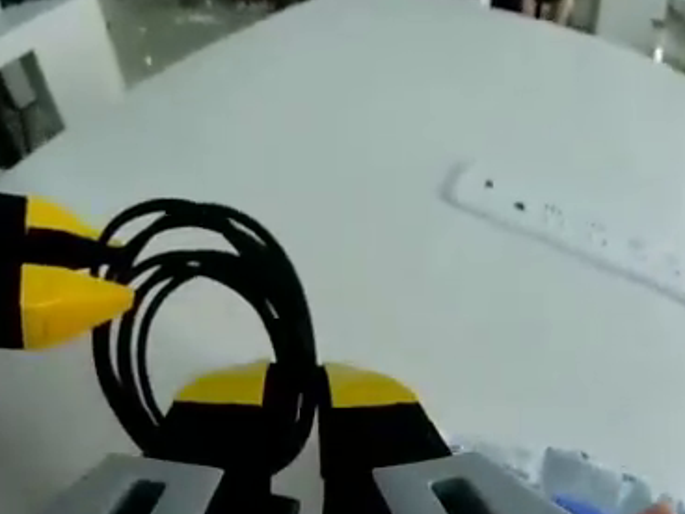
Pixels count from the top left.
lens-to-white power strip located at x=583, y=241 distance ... 275 mm.
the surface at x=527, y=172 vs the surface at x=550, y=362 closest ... The surface at x=550, y=362.
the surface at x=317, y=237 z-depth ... 288 mm.
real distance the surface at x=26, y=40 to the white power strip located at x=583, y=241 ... 1911 mm.
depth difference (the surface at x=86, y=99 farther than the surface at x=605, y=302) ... 1235 mm.
